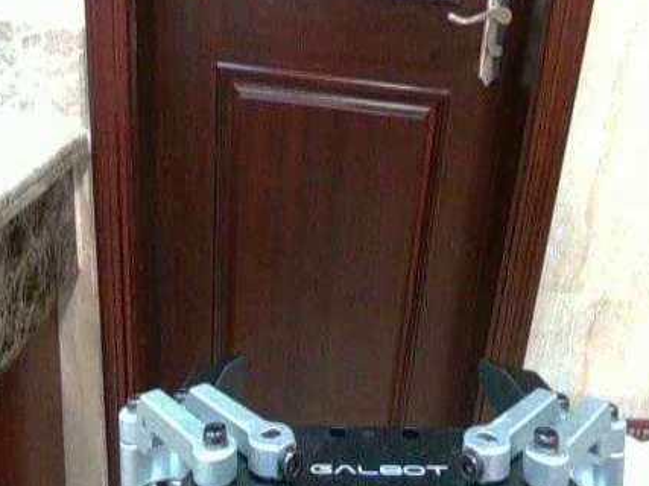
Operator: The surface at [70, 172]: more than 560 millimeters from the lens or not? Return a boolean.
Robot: True
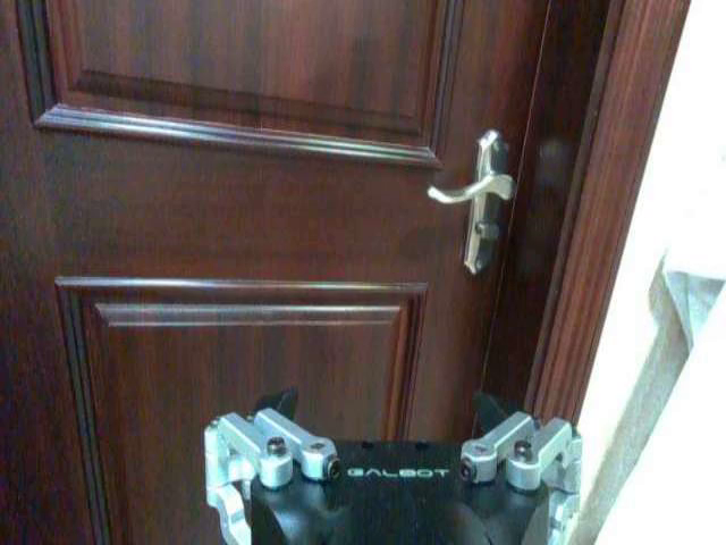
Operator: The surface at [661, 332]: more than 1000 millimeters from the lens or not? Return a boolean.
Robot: False
